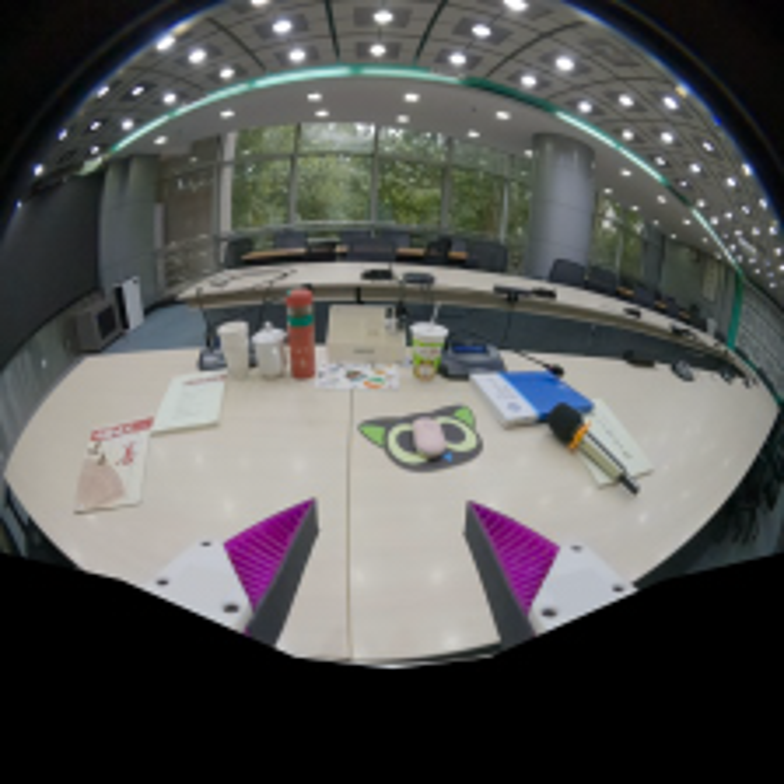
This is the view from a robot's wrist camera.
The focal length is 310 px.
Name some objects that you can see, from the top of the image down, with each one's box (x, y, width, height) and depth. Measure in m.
- red thermos bottle: [287, 290, 28, 88], 0.662 m
- beige box: [326, 304, 80, 60], 0.866 m
- green white drink cup: [410, 322, 38, 60], 0.709 m
- white lidded mug: [217, 322, 31, 56], 0.667 m
- white lidded mug: [252, 322, 35, 56], 0.689 m
- sticker sheet: [315, 364, 84, 28], 0.778 m
- blue folder: [500, 371, 95, 53], 0.731 m
- black microphone: [550, 402, 90, 92], 0.549 m
- green black mouse pad: [357, 406, 126, 66], 0.602 m
- pink computer mouse: [413, 416, 35, 42], 0.551 m

